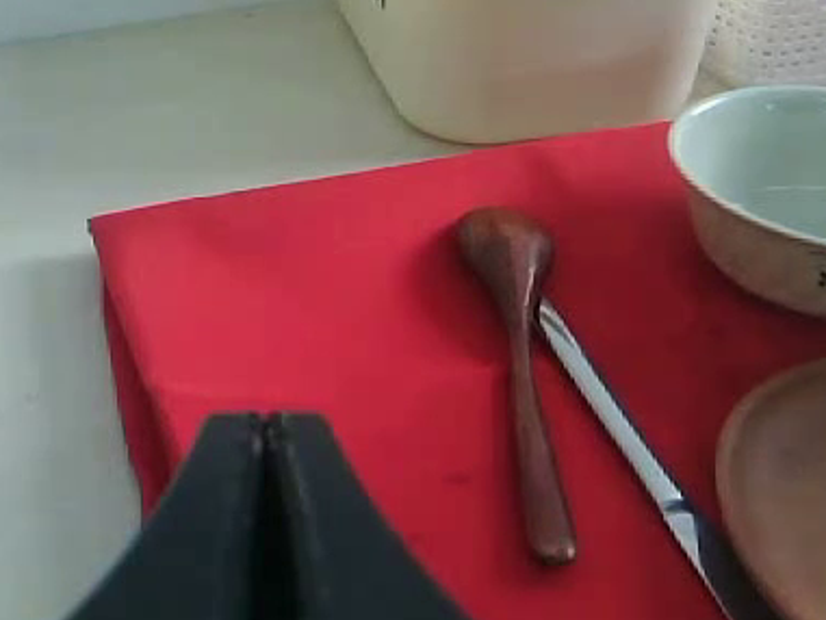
[request] Is the red cloth near x=308, y=306 located on the left relative to the gripper in this image?
[reply] no
[request] Distance from the jaw tips to the red cloth near x=308, y=306 along the approach axis (cm)? Just the number.
[reply] 28
